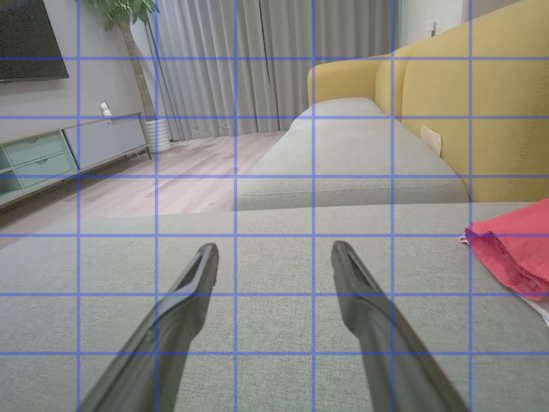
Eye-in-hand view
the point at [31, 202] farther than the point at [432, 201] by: 1.57 metres.
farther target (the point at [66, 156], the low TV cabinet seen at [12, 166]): The point at [66, 156].
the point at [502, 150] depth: 0.53 metres.
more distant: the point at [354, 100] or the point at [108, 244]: The point at [354, 100].
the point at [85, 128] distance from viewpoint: 2.32 metres.
